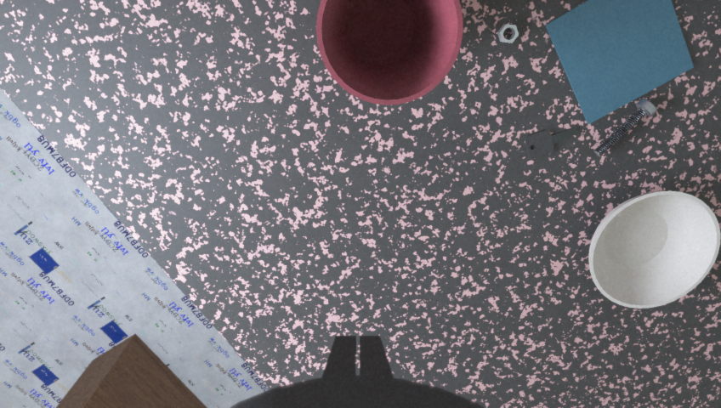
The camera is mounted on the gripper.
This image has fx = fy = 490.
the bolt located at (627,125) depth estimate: 391 mm
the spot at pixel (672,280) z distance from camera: 429 mm
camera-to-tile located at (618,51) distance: 379 mm
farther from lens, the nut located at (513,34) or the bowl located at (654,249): the bowl
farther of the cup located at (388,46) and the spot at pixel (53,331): the spot at pixel (53,331)
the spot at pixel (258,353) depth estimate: 472 mm
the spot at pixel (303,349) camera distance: 472 mm
